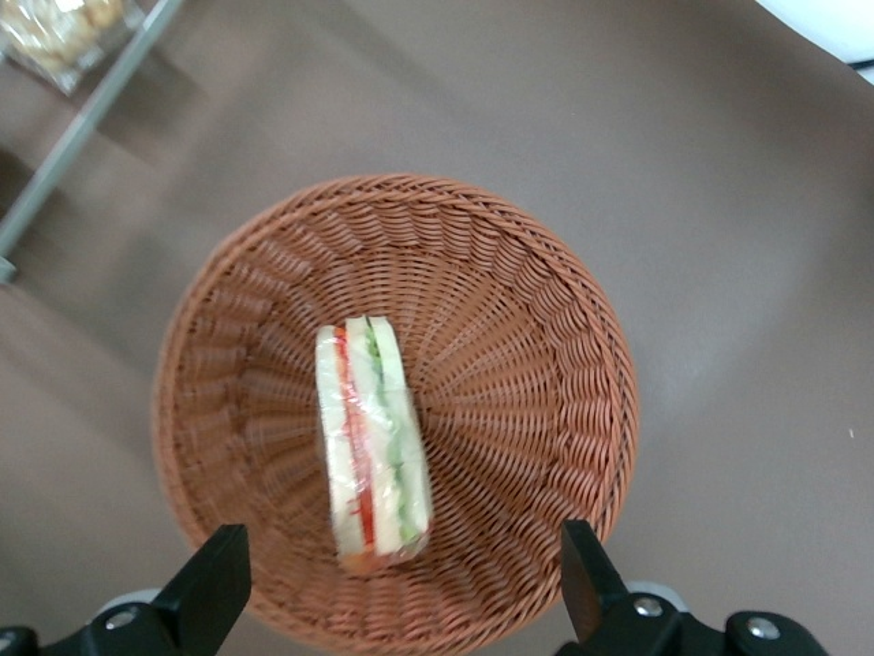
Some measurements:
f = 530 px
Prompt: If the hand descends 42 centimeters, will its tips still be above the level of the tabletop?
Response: No.

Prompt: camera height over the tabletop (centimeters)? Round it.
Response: 37 centimeters.

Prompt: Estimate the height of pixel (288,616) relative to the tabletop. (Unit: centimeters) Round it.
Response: 6 centimeters.

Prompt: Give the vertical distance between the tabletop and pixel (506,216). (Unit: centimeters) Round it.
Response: 6 centimeters.

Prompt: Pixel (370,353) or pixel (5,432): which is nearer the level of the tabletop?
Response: Pixel (5,432).

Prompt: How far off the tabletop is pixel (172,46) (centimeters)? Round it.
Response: 0 centimeters.

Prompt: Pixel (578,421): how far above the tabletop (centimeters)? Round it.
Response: 3 centimeters.

